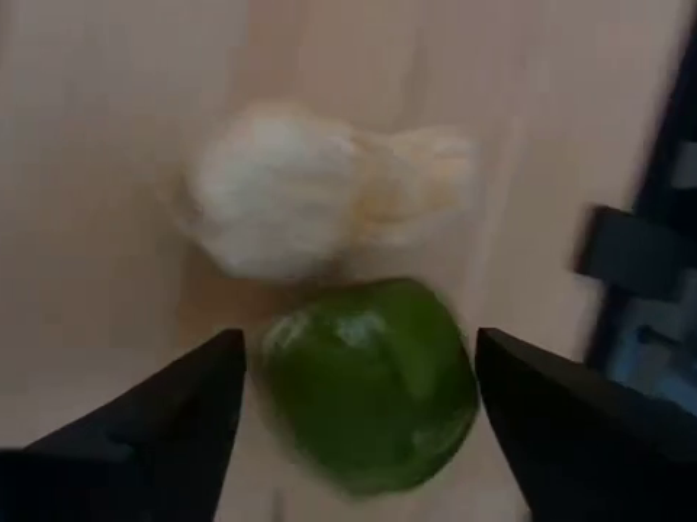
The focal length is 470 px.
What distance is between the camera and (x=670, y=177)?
0.188m

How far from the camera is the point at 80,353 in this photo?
0.368ft

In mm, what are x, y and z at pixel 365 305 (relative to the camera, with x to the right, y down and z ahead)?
(3, 9, 99)

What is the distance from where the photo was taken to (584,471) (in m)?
0.071

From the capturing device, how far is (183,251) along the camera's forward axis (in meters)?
0.118

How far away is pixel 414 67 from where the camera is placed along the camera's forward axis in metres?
0.137

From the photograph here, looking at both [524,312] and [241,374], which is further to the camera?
[524,312]

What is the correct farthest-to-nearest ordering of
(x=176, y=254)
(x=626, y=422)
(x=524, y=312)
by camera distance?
(x=524, y=312)
(x=176, y=254)
(x=626, y=422)

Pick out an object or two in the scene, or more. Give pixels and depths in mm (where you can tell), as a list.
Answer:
- garlic bulb [275, 196]
- green fruit [369, 377]: 94 mm

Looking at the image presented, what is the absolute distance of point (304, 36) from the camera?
122mm

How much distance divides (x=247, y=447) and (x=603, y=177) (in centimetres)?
15.8

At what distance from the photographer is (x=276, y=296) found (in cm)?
13.2

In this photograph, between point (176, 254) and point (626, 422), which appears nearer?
point (626, 422)

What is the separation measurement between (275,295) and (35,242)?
60 mm

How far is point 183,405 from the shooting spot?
0.068m

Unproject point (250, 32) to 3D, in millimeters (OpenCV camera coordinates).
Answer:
(-24, -57, 115)

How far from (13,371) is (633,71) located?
218 mm
